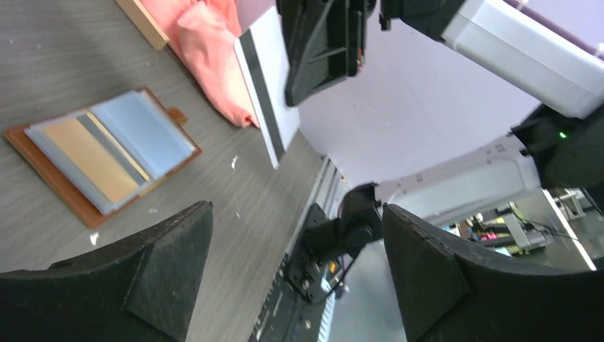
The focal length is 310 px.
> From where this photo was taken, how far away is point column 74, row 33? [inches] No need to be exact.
14in
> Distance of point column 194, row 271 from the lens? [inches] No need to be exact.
5in
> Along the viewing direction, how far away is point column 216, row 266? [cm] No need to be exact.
36cm
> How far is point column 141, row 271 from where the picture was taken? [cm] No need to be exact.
8cm
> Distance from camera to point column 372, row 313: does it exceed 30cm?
Yes
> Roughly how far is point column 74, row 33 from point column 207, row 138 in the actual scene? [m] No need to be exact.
0.19m
